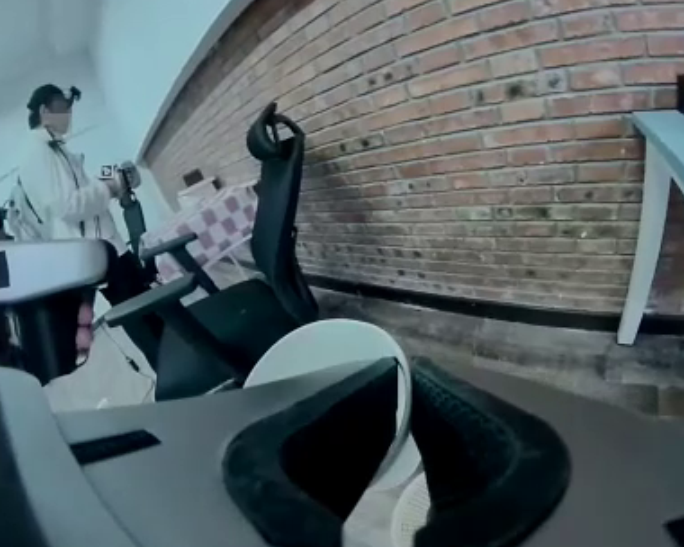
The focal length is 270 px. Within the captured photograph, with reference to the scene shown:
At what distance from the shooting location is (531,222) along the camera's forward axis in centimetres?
65.2

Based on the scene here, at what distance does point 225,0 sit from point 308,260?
134.0 cm

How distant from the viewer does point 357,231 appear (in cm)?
119.3

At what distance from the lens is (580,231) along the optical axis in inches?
22.24

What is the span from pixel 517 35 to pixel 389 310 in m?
1.210

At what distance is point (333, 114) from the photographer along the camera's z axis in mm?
856

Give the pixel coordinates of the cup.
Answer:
(337, 353)

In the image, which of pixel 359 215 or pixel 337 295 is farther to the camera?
pixel 337 295

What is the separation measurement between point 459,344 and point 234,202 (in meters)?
1.264

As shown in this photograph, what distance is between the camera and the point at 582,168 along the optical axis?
18.31 inches

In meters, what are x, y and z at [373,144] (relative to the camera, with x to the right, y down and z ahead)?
(0.094, -0.430, 0.838)

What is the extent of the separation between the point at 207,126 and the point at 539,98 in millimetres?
1742

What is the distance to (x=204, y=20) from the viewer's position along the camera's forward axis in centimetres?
77.7

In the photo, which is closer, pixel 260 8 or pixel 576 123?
pixel 576 123

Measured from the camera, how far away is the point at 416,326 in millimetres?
1177

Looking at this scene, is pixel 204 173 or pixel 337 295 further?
pixel 204 173

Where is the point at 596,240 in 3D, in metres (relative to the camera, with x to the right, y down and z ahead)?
(0.701, -0.066, 0.546)

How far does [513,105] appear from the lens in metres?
0.483

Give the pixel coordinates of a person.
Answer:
[58,180]
